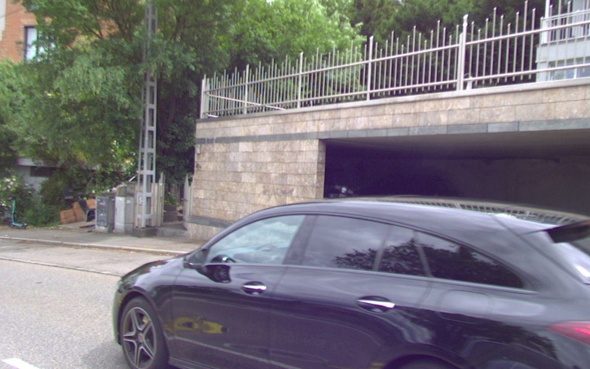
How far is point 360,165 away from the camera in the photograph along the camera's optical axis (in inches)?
779

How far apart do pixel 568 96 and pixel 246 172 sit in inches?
311

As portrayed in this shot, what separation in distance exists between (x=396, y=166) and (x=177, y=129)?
8001 millimetres

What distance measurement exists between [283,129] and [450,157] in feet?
24.7

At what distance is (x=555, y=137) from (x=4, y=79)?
25.1m

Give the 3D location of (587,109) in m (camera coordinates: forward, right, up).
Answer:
(6.89, 4.10, 1.03)

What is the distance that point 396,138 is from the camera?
10362mm

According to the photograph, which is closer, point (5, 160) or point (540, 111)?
point (540, 111)

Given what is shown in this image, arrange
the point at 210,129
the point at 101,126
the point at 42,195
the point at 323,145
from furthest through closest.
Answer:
the point at 42,195 > the point at 101,126 > the point at 210,129 > the point at 323,145

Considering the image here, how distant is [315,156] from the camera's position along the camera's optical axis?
36.4 feet

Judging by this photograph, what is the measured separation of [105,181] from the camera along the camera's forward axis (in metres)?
23.4

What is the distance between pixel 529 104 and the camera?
749 centimetres

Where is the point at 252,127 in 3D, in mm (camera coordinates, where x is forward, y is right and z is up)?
(12874, -1047, 1390)

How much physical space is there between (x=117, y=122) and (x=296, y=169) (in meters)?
6.36

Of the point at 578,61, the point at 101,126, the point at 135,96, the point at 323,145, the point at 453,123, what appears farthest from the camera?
the point at 135,96

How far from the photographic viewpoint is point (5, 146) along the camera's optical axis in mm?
20615

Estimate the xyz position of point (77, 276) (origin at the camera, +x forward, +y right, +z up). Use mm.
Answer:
(9755, -4024, -1664)

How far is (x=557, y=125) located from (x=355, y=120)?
4.03 meters

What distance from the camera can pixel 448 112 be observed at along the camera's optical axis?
8.59m

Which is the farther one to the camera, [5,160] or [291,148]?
[5,160]

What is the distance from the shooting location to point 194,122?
17662 mm

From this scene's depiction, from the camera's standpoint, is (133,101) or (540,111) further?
(133,101)

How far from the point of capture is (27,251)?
14088 millimetres
